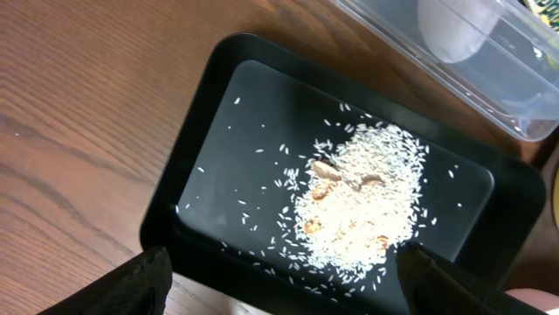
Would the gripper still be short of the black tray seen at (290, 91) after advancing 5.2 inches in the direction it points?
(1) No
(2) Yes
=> (2)
